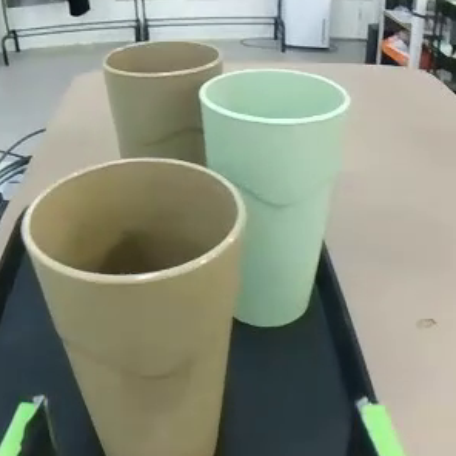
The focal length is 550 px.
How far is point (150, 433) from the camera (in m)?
0.246
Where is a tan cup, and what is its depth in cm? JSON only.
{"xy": [133, 241], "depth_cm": 26.9}
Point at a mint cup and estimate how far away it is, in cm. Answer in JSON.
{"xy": [273, 122], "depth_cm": 27.4}
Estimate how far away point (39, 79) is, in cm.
354.1
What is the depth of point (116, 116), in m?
0.383
